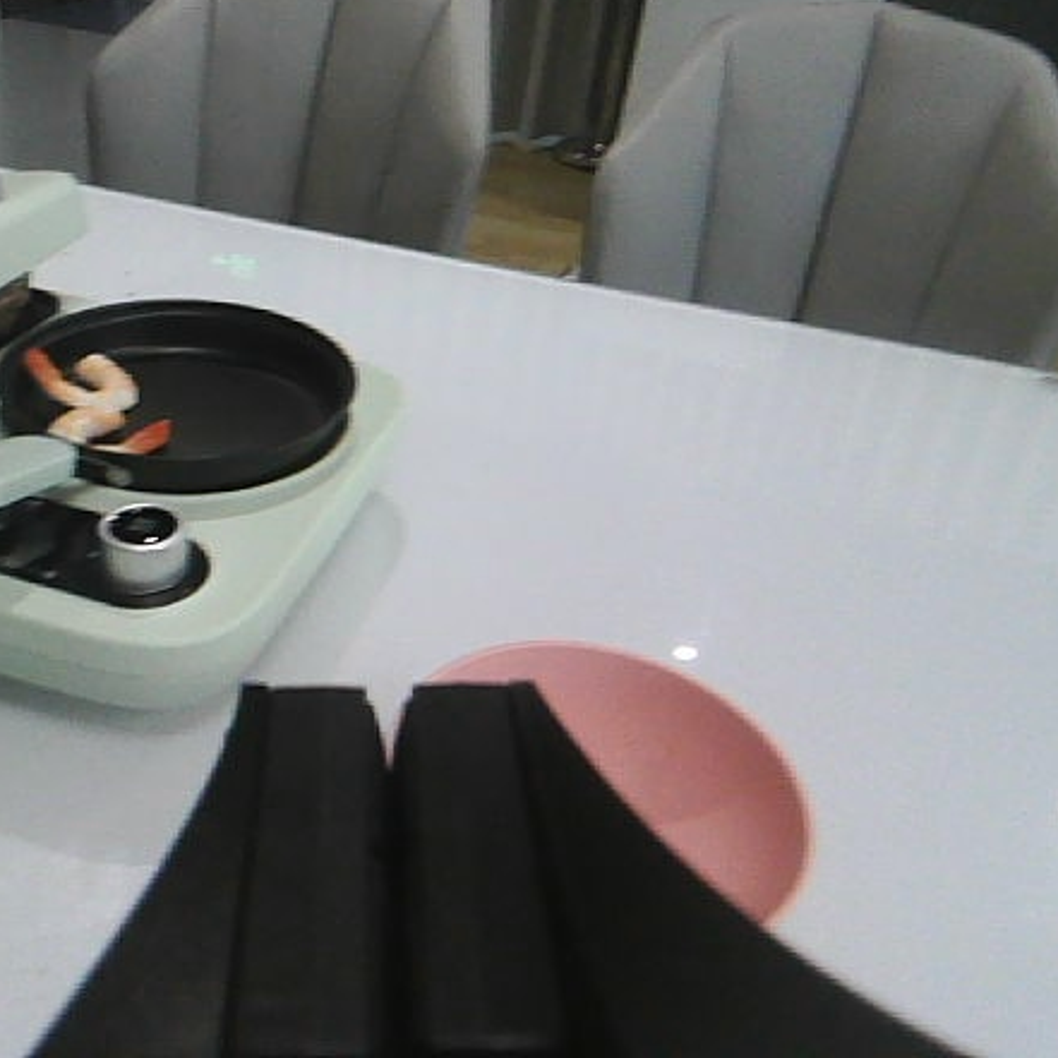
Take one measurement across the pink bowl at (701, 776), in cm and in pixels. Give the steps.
Physical size ≈ 11.8 cm
Opposite edges: (514, 643), (805, 858)
Apparent size = √((805 − 514)² + (858 − 643)²) = 362 px
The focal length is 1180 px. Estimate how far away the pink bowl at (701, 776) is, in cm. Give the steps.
Distance from the camera = focal length × physical size / apparent size = 1180 × 11.8 / 362 = 38.5 cm
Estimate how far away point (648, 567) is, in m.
0.579
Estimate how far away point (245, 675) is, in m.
0.483
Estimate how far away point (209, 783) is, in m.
0.094
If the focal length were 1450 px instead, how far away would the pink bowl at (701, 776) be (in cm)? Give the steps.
Distance from the camera = focal length × physical size / apparent size = 1450 × 11.8 / 362 = 47.3 cm
